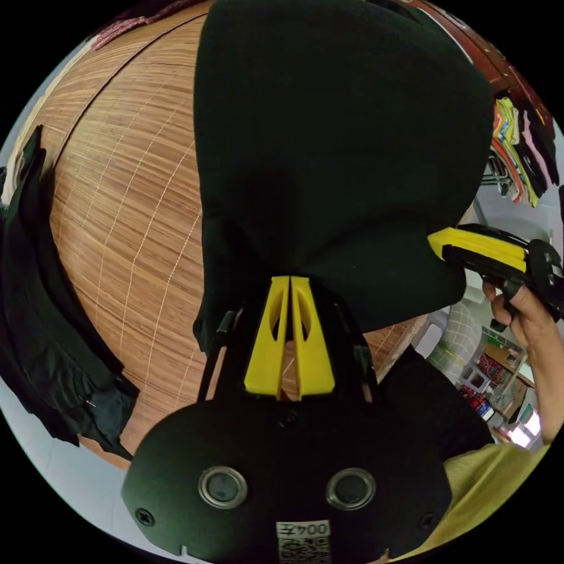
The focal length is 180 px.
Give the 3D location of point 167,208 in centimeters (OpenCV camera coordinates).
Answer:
(-13.4, -8.5, 17.1)

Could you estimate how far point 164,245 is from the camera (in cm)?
18.1

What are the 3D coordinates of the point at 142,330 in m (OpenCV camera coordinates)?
(-0.197, 0.067, 0.199)

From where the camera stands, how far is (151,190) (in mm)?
161

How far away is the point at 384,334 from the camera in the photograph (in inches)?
10.13

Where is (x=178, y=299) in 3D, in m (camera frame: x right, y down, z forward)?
(-0.128, 0.021, 0.198)

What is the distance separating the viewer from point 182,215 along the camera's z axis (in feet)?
0.580

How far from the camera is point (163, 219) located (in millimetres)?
173

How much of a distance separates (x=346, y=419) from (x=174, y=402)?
33.0 centimetres

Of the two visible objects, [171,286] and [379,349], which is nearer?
[171,286]

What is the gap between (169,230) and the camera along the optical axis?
0.178 meters

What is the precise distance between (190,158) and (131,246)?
0.421 feet

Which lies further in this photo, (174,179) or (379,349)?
(379,349)

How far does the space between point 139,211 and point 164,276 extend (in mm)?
88

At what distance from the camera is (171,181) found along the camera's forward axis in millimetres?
163

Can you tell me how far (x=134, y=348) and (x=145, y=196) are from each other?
0.215 meters

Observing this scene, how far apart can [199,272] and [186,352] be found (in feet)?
0.381

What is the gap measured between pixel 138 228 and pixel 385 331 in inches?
15.20

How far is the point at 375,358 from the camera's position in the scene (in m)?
0.269

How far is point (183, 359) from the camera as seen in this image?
218 millimetres
